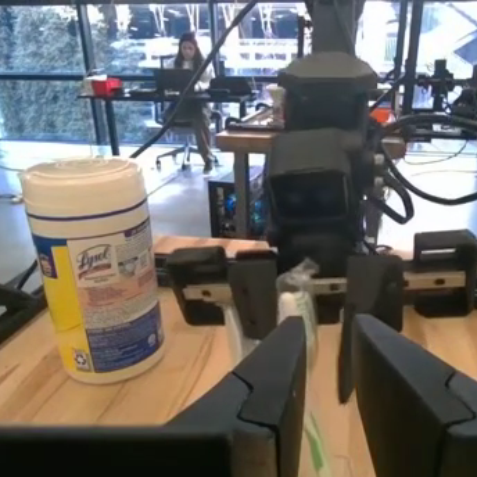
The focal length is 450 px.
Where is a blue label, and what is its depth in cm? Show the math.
Pixel: (124, 344)
Edges: (91, 354), (160, 329)
Size in the image = √((160 - 91)² + (354 - 329)²) = 73 px
Actual size ≈ 7.1 cm
Depth = focal length · actual size / size in the image = 450 · 7.1 / 73 = 43.8 cm
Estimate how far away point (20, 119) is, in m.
4.866
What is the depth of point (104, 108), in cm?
457.9
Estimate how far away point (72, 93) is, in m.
4.690
